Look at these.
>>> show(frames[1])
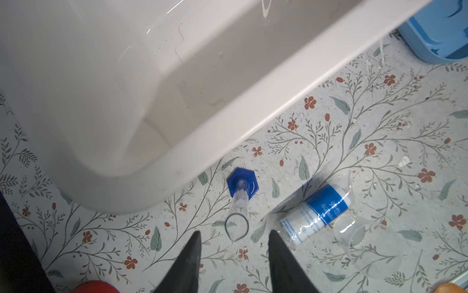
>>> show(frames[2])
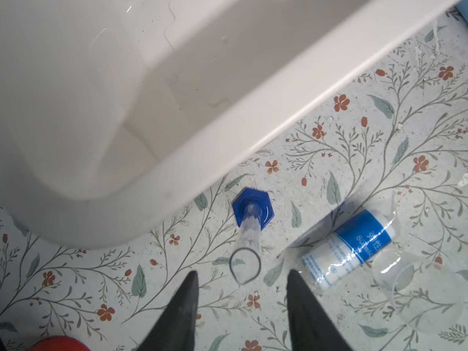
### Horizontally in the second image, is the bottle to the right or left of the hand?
right

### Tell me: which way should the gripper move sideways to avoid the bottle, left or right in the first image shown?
left

